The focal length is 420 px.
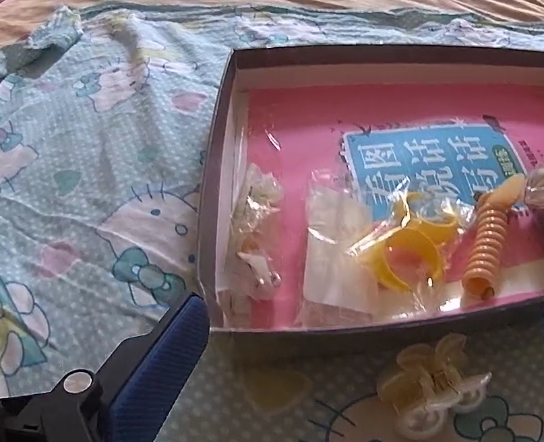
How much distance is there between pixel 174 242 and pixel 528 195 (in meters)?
0.21

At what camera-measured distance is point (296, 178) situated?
0.26m

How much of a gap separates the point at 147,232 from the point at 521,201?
0.22 meters

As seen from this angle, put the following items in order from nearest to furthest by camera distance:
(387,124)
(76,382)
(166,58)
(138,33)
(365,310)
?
(76,382)
(365,310)
(387,124)
(166,58)
(138,33)

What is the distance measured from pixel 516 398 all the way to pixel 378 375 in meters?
0.07

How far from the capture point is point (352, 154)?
0.876 ft

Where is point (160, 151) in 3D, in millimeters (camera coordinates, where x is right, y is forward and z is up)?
(-79, 279, 46)

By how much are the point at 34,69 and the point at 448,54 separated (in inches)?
16.95

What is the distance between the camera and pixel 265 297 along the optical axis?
0.20 m

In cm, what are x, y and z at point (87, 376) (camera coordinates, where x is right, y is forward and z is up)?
(-4.2, 8.1, -3.4)

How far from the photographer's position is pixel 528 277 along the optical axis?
0.19m

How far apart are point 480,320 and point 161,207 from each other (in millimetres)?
187

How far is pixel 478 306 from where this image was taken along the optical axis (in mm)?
187

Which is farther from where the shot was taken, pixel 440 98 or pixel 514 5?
pixel 514 5

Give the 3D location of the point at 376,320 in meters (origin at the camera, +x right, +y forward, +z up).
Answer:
(0.046, 0.183, -0.046)

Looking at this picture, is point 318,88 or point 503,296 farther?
point 318,88

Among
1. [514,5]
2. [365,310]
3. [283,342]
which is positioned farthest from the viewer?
[514,5]

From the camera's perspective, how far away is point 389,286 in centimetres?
18.7

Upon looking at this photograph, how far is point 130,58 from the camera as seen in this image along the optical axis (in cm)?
38.3

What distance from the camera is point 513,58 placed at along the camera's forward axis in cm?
29.7

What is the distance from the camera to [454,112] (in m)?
0.29

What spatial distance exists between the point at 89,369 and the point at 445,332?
170mm

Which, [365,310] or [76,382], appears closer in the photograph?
[76,382]
